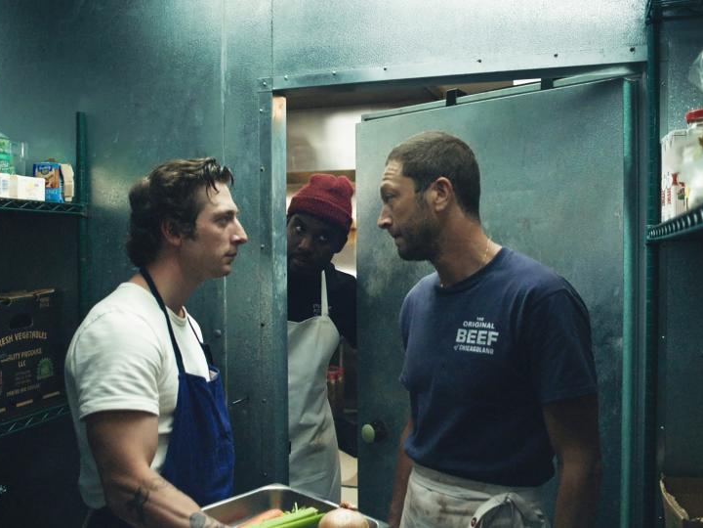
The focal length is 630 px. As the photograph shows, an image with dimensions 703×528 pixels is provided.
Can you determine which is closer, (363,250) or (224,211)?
(224,211)

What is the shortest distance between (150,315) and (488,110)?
1.24 metres

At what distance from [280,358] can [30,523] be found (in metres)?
1.30

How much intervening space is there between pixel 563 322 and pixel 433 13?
1.11 m

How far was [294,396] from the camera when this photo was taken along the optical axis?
2.63 m

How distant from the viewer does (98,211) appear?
2382 mm

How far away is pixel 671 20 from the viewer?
1802 millimetres

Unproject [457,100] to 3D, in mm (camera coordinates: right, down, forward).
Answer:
(356, -551, 2135)

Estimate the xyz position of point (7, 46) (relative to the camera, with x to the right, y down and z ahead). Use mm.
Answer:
(-1374, -867, 2466)

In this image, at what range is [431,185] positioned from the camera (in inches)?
66.7

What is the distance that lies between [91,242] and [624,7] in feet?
6.52

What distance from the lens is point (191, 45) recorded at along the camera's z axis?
7.42 ft

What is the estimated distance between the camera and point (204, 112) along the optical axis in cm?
226

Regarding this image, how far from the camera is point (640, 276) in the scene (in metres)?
1.86

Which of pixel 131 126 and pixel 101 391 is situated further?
pixel 131 126

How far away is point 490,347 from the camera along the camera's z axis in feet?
5.08

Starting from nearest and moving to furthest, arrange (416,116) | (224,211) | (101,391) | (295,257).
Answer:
(101,391) < (224,211) < (416,116) < (295,257)

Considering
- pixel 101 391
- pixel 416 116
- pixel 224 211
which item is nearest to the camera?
pixel 101 391

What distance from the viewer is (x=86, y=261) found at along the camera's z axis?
239 cm

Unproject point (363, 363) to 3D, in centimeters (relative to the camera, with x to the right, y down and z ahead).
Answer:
(4, 36, 231)

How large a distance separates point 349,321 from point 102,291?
102 cm

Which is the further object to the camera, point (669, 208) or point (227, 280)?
point (227, 280)

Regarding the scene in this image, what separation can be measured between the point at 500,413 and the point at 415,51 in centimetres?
117
